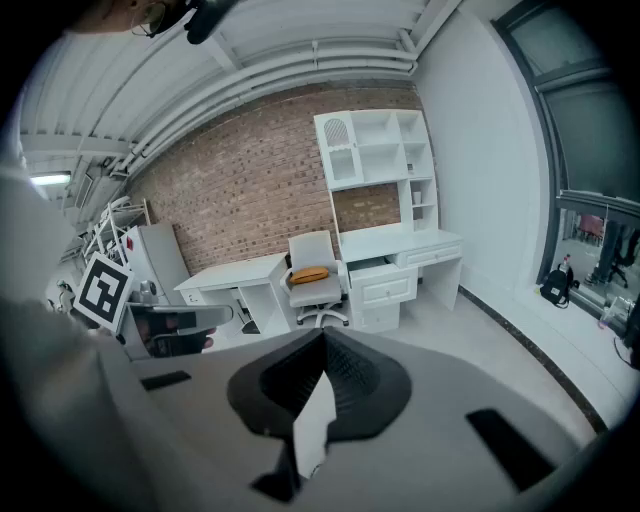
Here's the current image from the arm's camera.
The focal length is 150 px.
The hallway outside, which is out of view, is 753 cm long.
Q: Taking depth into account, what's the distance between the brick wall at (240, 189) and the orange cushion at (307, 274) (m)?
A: roughly 1.18 meters
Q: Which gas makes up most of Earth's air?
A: Nitrogen
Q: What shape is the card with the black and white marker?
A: The card is square.
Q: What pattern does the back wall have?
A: It has rows of brown bricks with pale joints.
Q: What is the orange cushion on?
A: The white office chair
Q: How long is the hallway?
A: 753 cm
